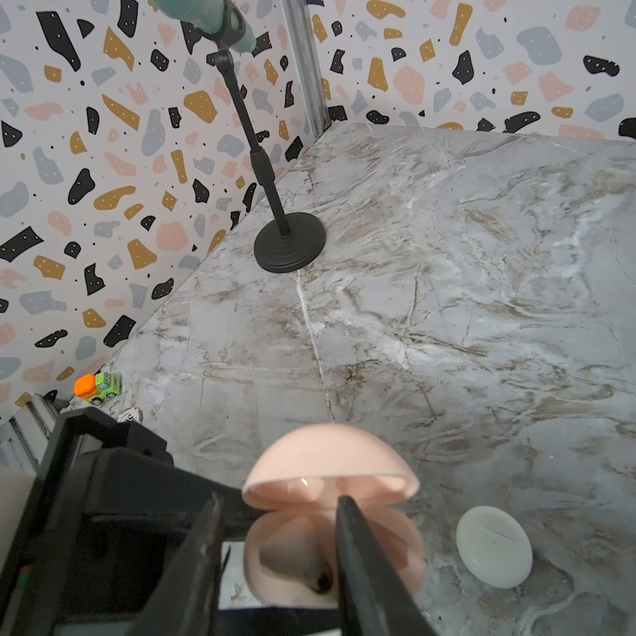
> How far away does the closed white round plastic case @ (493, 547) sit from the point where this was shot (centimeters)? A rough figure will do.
26 cm
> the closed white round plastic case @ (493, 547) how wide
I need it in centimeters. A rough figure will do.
5 cm
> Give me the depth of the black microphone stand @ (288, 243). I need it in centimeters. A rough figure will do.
54 cm
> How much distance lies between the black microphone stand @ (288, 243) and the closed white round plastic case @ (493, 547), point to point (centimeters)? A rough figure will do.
41 cm
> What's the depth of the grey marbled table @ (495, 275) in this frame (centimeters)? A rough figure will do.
42 cm
